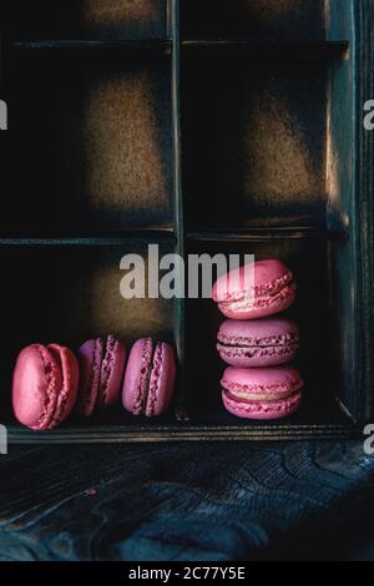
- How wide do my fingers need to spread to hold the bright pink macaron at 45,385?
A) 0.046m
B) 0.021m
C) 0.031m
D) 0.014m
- A
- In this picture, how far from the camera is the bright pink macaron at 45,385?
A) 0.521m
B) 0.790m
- A
